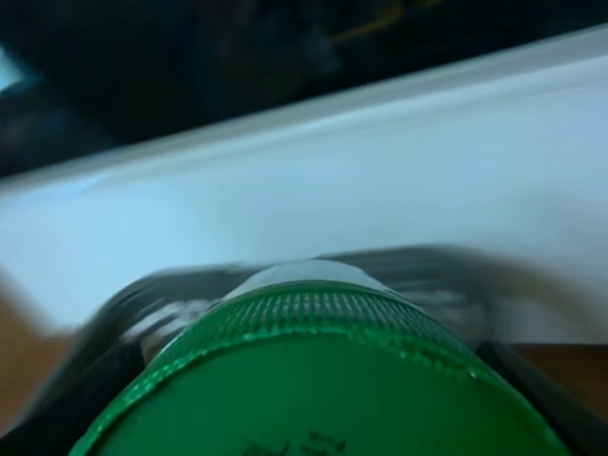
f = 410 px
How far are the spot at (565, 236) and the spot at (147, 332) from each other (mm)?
482 mm

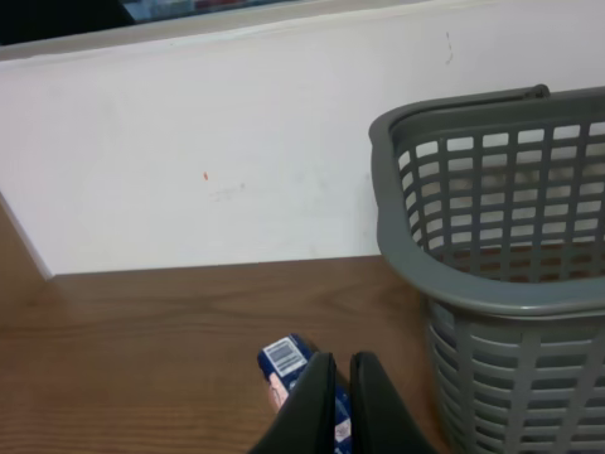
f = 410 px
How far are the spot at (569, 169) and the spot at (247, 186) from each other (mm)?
429 mm

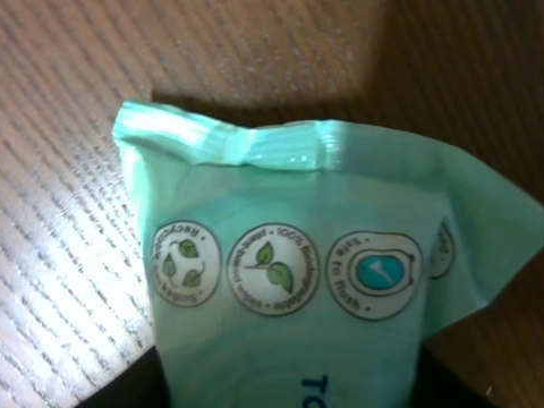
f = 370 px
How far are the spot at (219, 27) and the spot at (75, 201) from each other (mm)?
52 mm

